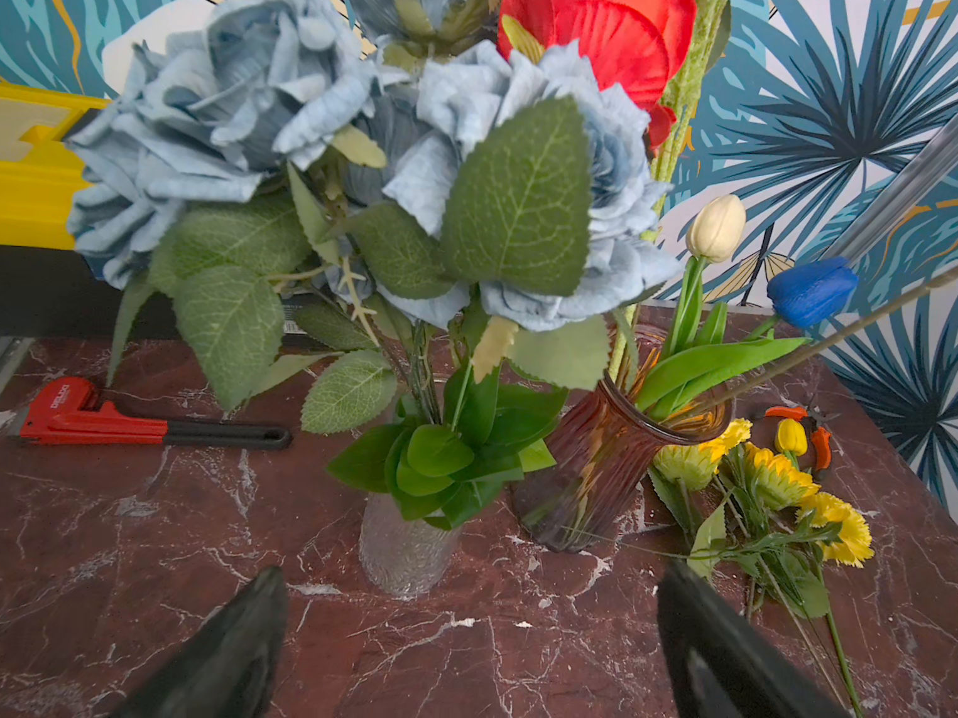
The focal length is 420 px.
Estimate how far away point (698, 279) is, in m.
0.312
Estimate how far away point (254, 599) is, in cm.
8.1
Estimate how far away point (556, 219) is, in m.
0.086
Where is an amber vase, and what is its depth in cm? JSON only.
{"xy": [605, 442], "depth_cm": 31.7}
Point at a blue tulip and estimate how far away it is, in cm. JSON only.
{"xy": [810, 292], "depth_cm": 25.0}
